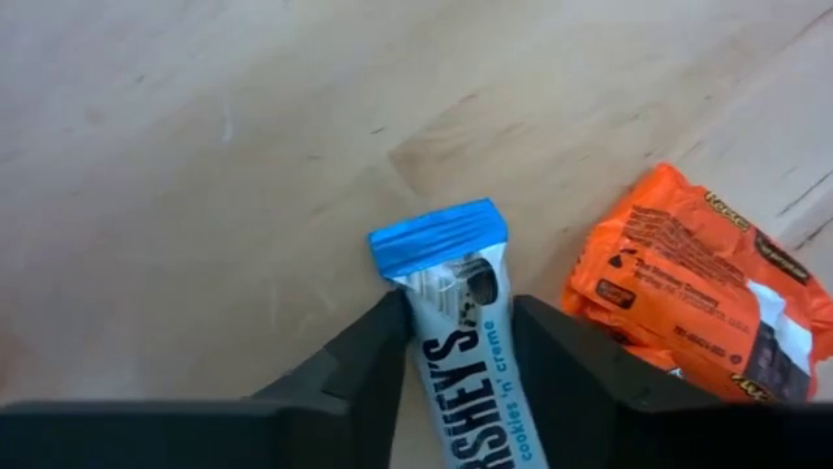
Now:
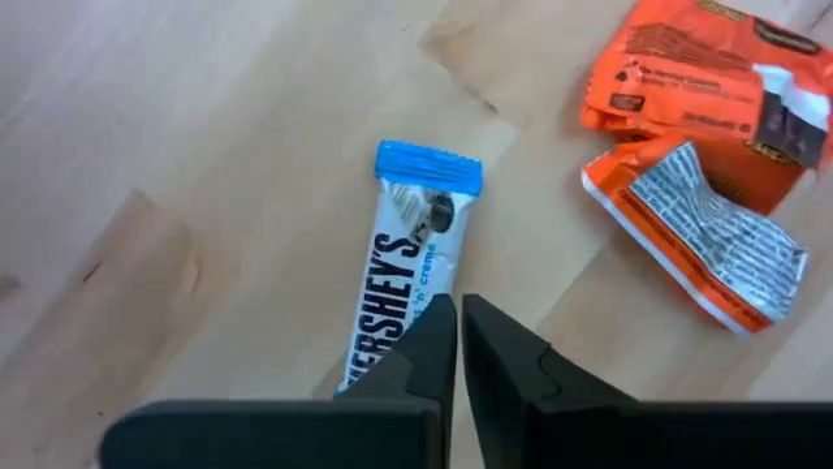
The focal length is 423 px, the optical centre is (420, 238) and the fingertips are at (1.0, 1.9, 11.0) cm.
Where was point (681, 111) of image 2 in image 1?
[672, 322]
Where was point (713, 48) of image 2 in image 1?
[714, 253]
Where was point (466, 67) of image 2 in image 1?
[436, 194]
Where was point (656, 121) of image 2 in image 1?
[644, 326]
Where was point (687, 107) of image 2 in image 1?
[680, 320]
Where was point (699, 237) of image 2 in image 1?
out of view
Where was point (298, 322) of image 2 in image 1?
out of view
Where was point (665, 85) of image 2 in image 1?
[661, 287]
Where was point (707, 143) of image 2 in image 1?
[694, 366]
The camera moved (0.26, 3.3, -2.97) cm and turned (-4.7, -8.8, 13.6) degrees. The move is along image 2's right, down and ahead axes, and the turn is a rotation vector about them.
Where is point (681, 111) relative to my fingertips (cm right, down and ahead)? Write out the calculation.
Match in image 1: (672, 322)
Lens distortion: small
With the camera's turn undone = (672, 322) rotated by (4.7, 8.8, -13.6) degrees = (777, 218)
Disparity in y = 218 − 111 = 107 px
Pixels from centre = 218 − 238 = -20 px
Depth = (focal length × move down − pixels from centre × move ahead) ÷ disparity = (423 × 3.3 − (-20) × (-2.97)) ÷ 107 = (1395.9 − 59.4) ÷ 107 = 1336.5 ÷ 107 = 12.5 cm
Right of the camera = (x − centre x) × depth ÷ focal length = (681 − 420) × 12.5 ÷ 423 = 7.7 cm
Down from the camera = (y − centre y) × depth ÷ focal length = (111 − 238) × 12.5 ÷ 423 = -3.8 cm
From the fingertips = (right, down, depth) − fingertips = (7.7, -3.8, 12.5) − (1.0, 1.9, 11.0) = (6.7, -5.7, 1.5) cm
Between the fingers? no
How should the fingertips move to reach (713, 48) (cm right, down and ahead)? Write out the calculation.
Match in image 1: (714, 253)
Lens distortion: small
With the camera's turn undone = (714, 253) rotated by (4.7, 8.8, -13.6) degrees = (815, 130)
Disparity in x = 815 − 713 = 102 px
Pixels from centre = 815 − 420 = 395 px
Depth = (focal length × move right − pixels from centre × move ahead) ÷ disparity = (423 × 0.26 − 395 × (-2.97)) ÷ 102 = (109.98 − (-1173.15)) ÷ 102 = 1283.13 ÷ 102 = 12.6 cm
Right of the camera ≈ 8.9 cm
Down from the camera ≈ -5.7 cm
From the fingertips = (right, down, depth) − fingertips = (8.9, -5.7, 12.6) − (1.0, 1.9, 11.0) = (7.9, -7.6, 1.6) cm
Between the fingers? no
